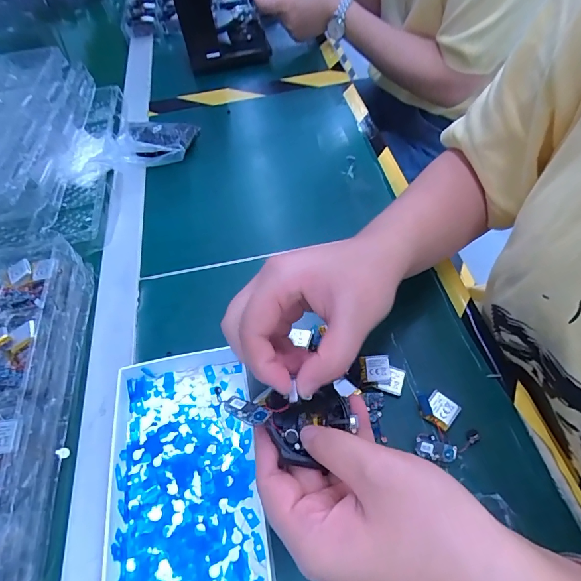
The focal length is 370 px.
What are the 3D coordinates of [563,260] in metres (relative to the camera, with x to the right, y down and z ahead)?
(0.161, -0.017, 0.218)

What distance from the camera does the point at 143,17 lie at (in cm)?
65.5

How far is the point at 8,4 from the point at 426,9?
84.8 cm

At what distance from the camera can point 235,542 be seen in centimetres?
24.1

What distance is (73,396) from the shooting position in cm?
30.2

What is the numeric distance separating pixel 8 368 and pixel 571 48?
42.7cm

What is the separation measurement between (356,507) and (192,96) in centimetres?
57.1

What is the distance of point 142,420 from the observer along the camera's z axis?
284 millimetres

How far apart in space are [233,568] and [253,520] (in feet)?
0.093

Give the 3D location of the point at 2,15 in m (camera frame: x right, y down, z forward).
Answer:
(-0.621, -0.594, 0.799)

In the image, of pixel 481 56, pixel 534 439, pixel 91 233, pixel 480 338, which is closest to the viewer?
pixel 534 439

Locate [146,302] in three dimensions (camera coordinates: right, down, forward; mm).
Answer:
(-138, 12, 353)

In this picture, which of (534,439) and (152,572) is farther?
(534,439)

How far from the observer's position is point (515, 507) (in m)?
0.244

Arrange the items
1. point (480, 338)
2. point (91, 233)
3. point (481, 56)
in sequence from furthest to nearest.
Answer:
point (481, 56), point (91, 233), point (480, 338)

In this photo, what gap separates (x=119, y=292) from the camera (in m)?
0.361

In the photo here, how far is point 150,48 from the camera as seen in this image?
2.138 ft

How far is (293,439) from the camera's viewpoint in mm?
206

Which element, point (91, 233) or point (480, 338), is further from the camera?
point (91, 233)

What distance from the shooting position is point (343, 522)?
0.531ft

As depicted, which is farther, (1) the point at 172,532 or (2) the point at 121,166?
(2) the point at 121,166

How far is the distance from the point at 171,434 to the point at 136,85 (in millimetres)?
526

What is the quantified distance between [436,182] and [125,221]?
0.320 m
